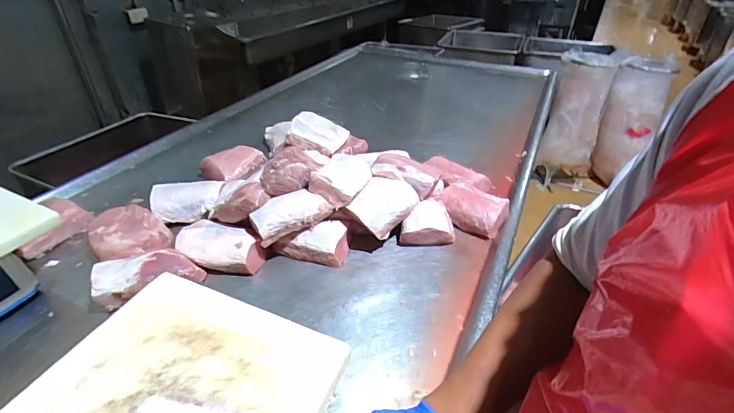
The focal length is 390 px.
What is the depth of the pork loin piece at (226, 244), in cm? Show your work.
Endpoints: (176, 236), (265, 258)
Actual span: about 19.8 cm
Span in the image = sqrt((265 - 176)^2 + (258 - 236)^2) = 92 px
Depth = focal length * actual span / span in the image = 390 * 19.8 / 92 = 83.9 cm
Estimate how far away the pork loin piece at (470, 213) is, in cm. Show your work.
Endpoints: (440, 197), (504, 220)
Actual span: about 16.5 cm
Span in the image = sqrt((504 - 440)^2 + (220 - 197)^2) = 68 px
Depth = focal length * actual span / span in the image = 390 * 16.5 / 68 = 94.6 cm
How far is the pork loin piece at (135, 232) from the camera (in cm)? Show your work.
Endpoints: (90, 247), (169, 229)
Actual span: about 17.8 cm
Span in the image = sqrt((169 - 90)^2 + (247 - 229)^2) = 81 px
Depth = focal length * actual span / span in the image = 390 * 17.8 / 81 = 85.7 cm
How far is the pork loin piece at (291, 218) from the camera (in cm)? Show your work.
Endpoints: (255, 229), (323, 198)
Actual span: about 16.1 cm
Span in the image = sqrt((323 - 255)^2 + (229 - 198)^2) = 75 px
Depth = focal length * actual span / span in the image = 390 * 16.1 / 75 = 83.7 cm
